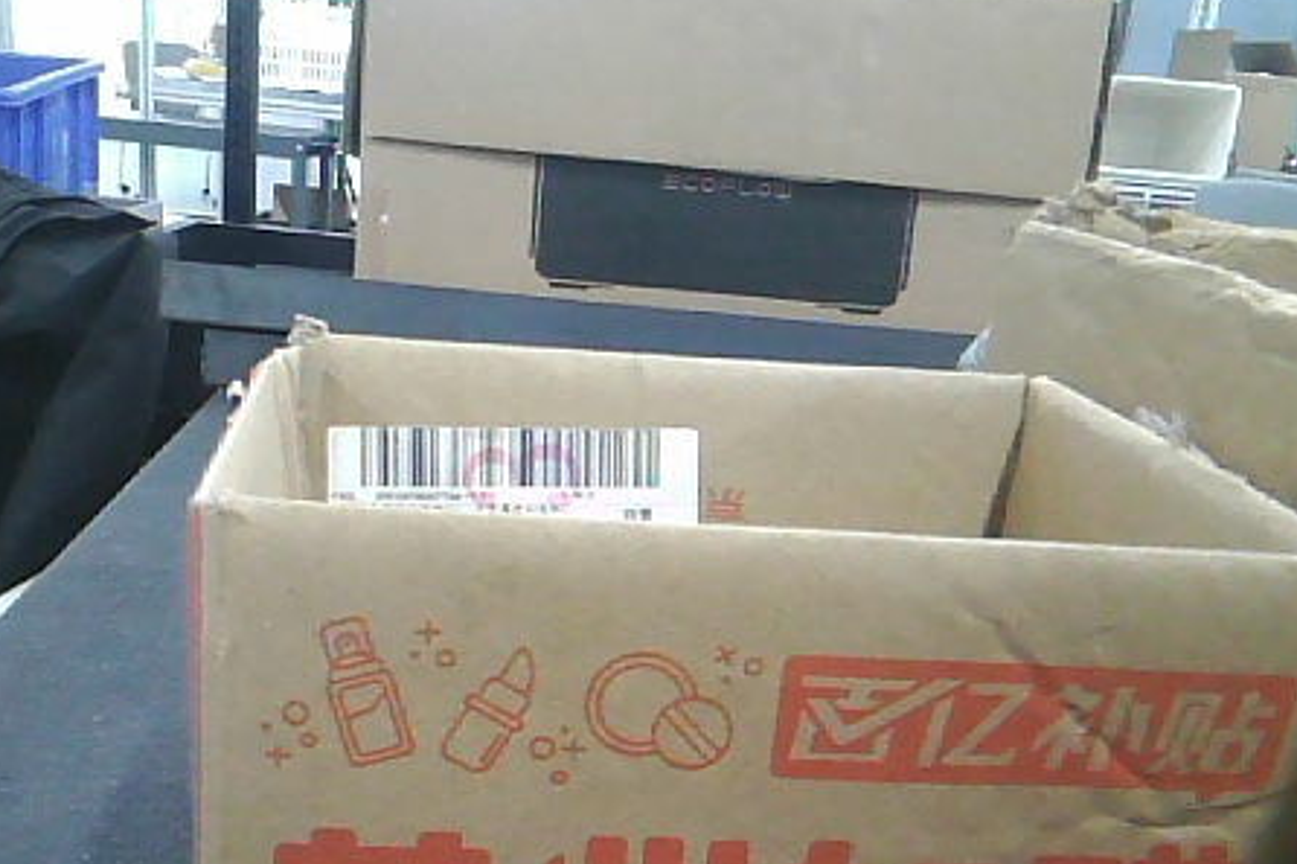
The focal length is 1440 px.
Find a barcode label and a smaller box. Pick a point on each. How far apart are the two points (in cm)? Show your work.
Barcode label: pixel (585, 472), depth: about 39.2 cm
Smaller box: pixel (21, 109), depth: about 141.9 cm
Gap across the image: about 67.7 cm
Depth gap = 141.9 - 39.2 = 102.7 cm
Distance = sqrt(gap across the image^2 + depth gap^2) = sqrt(67.7^2 + 102.7^2) = 123.0 cm
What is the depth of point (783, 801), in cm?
25.9
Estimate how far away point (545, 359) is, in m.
0.387
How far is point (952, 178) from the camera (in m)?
0.922
